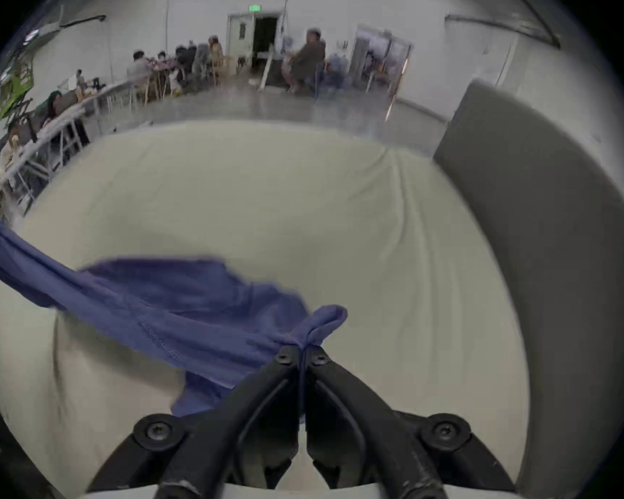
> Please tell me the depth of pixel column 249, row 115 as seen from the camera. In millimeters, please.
2049 mm
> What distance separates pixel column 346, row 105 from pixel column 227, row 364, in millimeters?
3990 mm
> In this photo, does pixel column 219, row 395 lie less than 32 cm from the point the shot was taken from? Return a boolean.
true
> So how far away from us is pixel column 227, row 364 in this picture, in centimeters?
16.8 cm
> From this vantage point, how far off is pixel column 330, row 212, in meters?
0.459 m
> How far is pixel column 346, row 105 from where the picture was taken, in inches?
119.9 in
